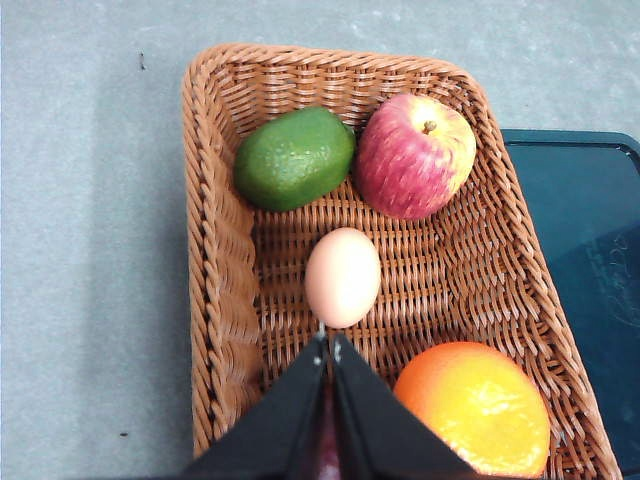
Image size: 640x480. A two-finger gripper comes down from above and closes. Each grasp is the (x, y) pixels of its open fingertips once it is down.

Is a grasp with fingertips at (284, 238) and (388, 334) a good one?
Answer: Yes

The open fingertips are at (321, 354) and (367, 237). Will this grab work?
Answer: Yes

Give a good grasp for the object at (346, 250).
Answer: [[282, 282], [385, 289]]

